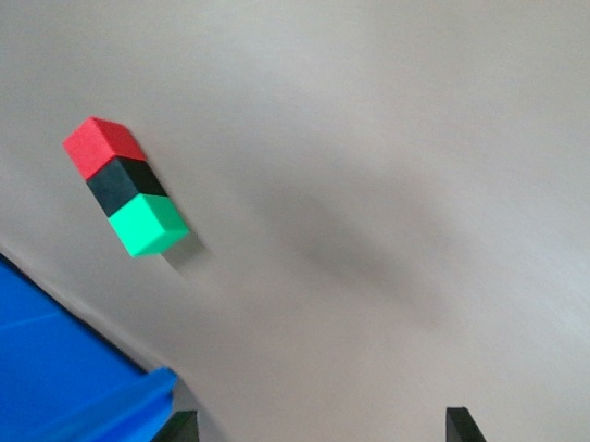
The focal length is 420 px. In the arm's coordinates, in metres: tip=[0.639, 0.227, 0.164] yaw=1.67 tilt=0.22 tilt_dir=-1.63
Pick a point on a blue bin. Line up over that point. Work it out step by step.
Blue bin: at (65, 403)
Where the gripper would land: (379, 323)
Error right in the picture ≈ -0.204 m
Error up in the picture ≈ -0.045 m
Picture right, in the arm's axes = (cos(yaw), sin(yaw)) = (cos(1.67), sin(1.67)) = (-0.099, 0.995)
Picture up, in the arm's axes = (-sin(yaw), cos(yaw)) = (-0.995, -0.099)
Move = error right · picture right + error up · picture up = -0.204 · (-0.099, 0.995) + (-0.045) · (-0.995, -0.099) = (0.065, -0.199) m
Target = tip + move = (0.639, 0.227) + (0.065, -0.199) = (0.704, 0.028) m
Distance to move = √(0.065² + (-0.199)²) = 0.209 m
Lined up already (within 0.02 m)? 0.209 ≥ 0.02, so no
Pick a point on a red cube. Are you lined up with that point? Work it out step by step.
Red cube: at (99, 143)
Where the gripper would land: (379, 323)
Error right in the picture ≈ -0.204 m
Error up in the picture ≈ 0.137 m
Picture right, in the arm's axes = (cos(yaw), sin(yaw)) = (cos(1.67), sin(1.67)) = (-0.099, 0.995)
Picture up, in the arm's axes = (-sin(yaw), cos(yaw)) = (-0.995, -0.099)
Move = error right · picture right + error up · picture up = -0.204 · (-0.099, 0.995) + 0.137 · (-0.995, -0.099) = (-0.116, -0.217) m
Target = tip + move = (0.639, 0.227) + (-0.116, -0.217) = (0.523, 0.010) m
Distance to move = √((-0.116)² + (-0.217)²) = 0.246 m
Lined up (within 0.02 m)? 0.246 ≥ 0.02, so no
